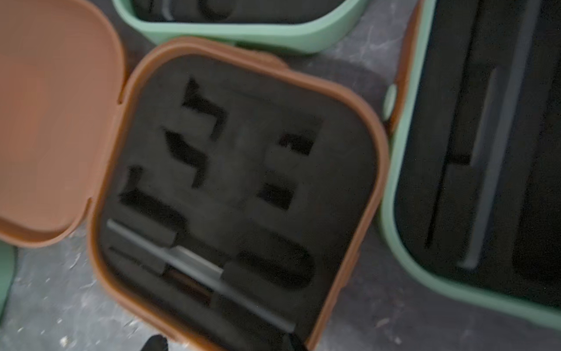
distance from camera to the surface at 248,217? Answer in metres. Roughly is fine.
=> 0.11 metres
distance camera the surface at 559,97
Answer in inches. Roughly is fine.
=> 4 inches
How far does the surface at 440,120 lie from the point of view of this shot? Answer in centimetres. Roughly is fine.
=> 11 centimetres
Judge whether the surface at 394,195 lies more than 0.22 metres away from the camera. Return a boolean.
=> false
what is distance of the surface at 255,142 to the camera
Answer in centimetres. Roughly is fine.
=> 11 centimetres
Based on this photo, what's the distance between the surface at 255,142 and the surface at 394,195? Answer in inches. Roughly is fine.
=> 2 inches
